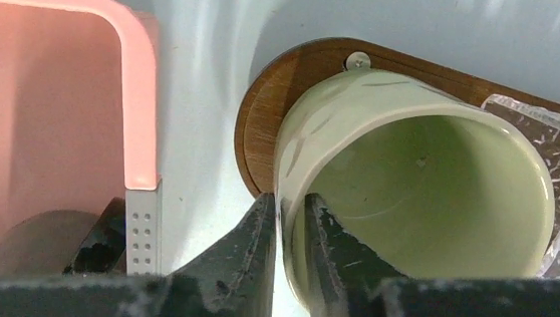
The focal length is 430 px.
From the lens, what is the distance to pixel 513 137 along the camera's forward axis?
4.97 inches

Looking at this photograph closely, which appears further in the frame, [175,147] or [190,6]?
[175,147]

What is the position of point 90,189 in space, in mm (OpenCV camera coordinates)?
(-105, 17, 242)

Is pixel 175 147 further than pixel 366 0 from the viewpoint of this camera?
Yes

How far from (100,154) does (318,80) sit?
12.4 cm

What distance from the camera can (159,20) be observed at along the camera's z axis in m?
0.21

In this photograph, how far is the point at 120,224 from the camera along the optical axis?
182 mm

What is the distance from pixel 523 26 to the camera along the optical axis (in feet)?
0.74

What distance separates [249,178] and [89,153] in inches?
3.50

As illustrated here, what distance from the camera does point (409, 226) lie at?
194mm

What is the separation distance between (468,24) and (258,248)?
0.625ft

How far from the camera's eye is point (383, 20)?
222 millimetres

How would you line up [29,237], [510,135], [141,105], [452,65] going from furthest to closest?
[452,65] > [29,237] > [141,105] > [510,135]

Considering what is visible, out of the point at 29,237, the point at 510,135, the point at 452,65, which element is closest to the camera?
the point at 510,135

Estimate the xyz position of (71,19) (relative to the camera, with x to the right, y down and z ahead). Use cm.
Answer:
(-10.1, -6.8, 21.0)

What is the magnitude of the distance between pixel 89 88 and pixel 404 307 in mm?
222

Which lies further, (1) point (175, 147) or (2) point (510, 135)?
(1) point (175, 147)

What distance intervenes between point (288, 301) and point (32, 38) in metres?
0.21

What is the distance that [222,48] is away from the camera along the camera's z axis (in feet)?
0.73

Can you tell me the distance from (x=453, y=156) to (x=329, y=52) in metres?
0.07

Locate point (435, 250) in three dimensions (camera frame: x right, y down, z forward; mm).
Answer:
(63, 37, 175)

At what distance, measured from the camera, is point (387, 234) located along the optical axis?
0.20 metres

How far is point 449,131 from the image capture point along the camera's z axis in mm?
182
